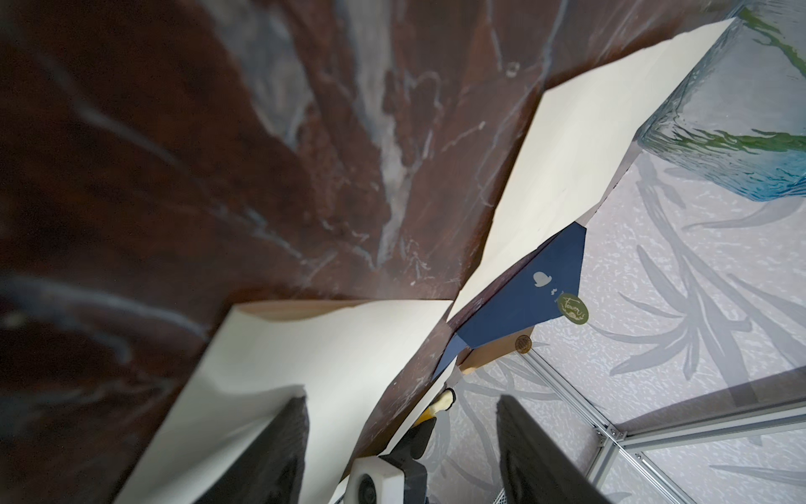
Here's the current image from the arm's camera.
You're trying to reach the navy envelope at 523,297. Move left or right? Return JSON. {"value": "right"}
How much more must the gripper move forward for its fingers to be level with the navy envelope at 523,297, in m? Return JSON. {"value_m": 0.157}
